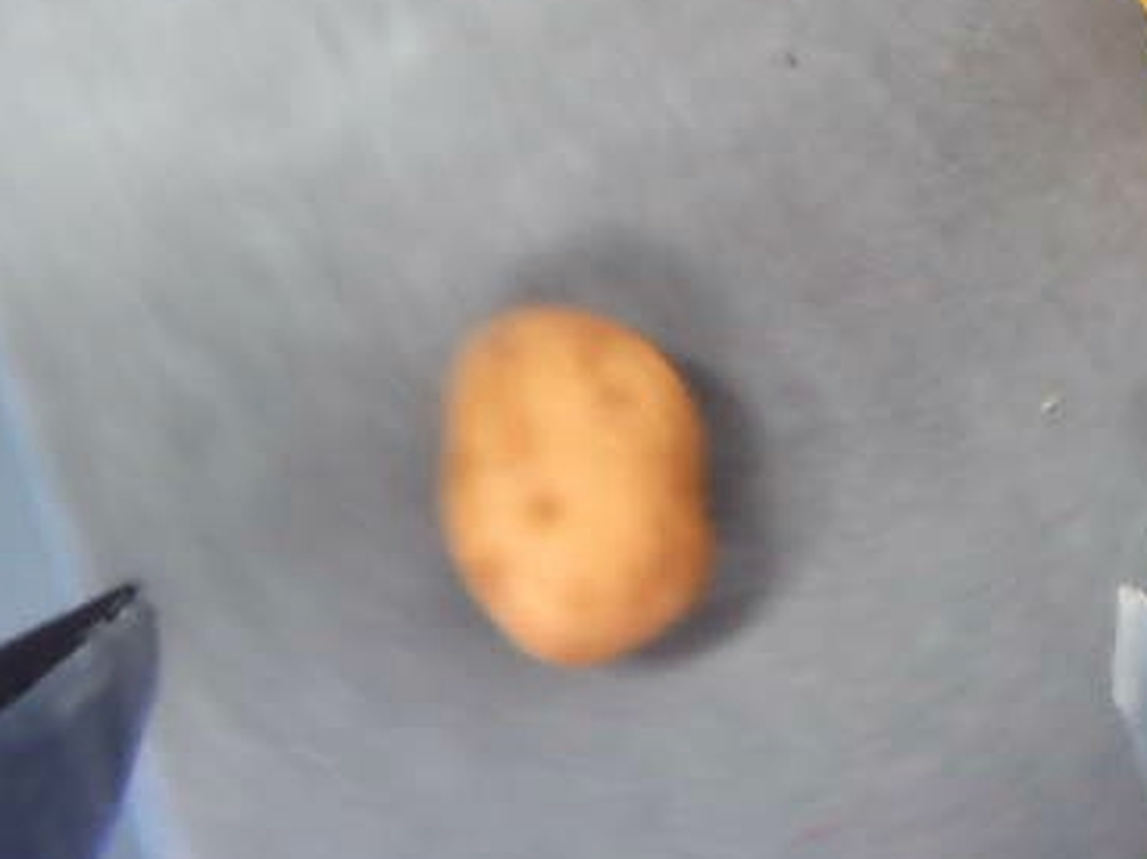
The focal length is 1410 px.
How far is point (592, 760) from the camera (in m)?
0.34
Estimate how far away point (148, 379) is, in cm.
40.7
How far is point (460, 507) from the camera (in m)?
0.33
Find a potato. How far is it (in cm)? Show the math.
Pixel: (573, 476)
Opposite edges: (562, 308), (588, 663)
Span in pixels = √((588 − 562)² + (663 − 308)²) = 356 px
Actual span ≈ 8.4 cm
Distance = focal length × actual span ÷ span in pixels = 1410 × 8.4 ÷ 356 = 33.3 cm
